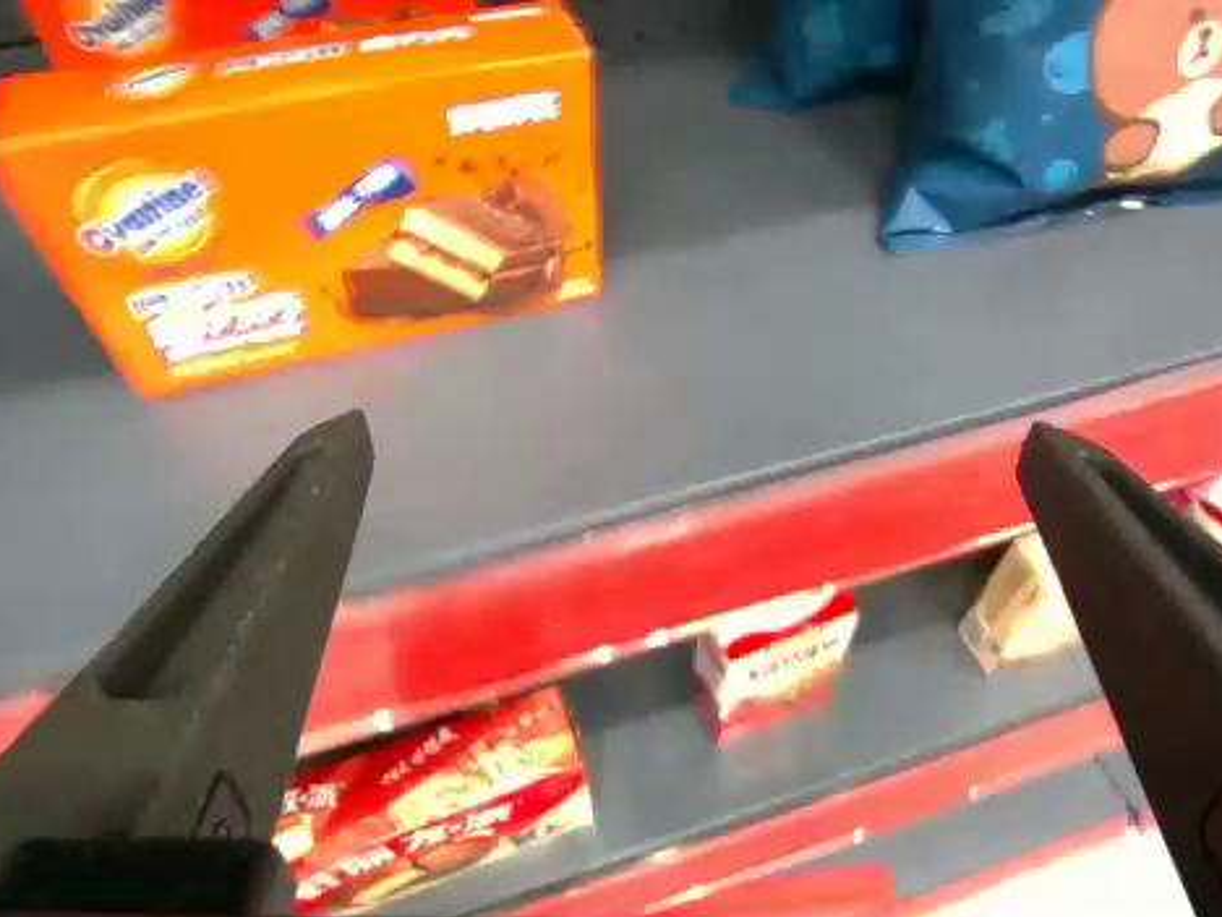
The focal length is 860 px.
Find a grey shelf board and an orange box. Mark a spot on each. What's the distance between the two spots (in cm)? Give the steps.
Grey shelf board: at (782, 351), depth ≈ 32.6 cm
Orange box: at (298, 199), depth ≈ 27.6 cm
Difference across the image ≈ 17.0 cm
Depth difference = 32.6 - 27.6 = 5.0 cm
Straight-line distance = sqrt(difference across the image^2 + depth difference^2) = sqrt(17.0^2 + 5.0^2) = 17.7 cm
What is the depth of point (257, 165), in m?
0.263
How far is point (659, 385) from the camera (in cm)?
31.5
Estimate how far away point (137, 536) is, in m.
0.276
